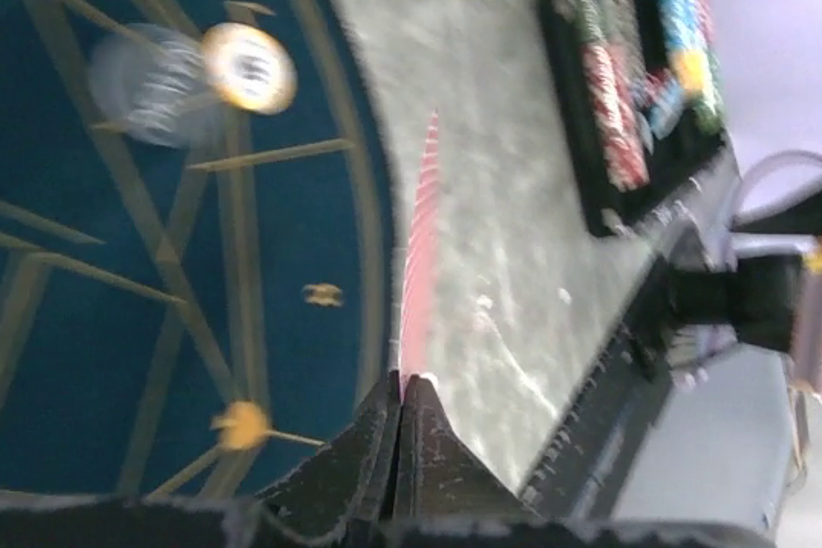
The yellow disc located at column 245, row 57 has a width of 0.048 m.
